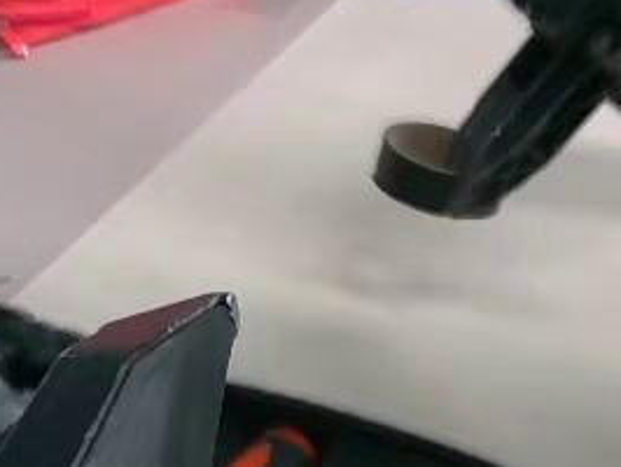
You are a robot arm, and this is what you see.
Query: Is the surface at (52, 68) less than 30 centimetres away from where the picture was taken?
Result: No
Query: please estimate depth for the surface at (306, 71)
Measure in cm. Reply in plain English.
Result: The camera sees the surface at (306, 71) at a depth of 59.2 centimetres.
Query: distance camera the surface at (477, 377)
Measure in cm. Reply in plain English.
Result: The distance from the camera to the surface at (477, 377) is 33.5 centimetres.
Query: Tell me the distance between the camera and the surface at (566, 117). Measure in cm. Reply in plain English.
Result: The estimated depth of the surface at (566, 117) from the camera is 31.5 centimetres.
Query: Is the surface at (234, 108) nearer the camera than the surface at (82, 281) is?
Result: No
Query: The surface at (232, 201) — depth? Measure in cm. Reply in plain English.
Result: The distance between the lens and the surface at (232, 201) is 44.9 centimetres.
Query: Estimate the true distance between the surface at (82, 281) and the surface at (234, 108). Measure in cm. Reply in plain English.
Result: The surface at (82, 281) and the surface at (234, 108) are 17.9 centimetres apart.
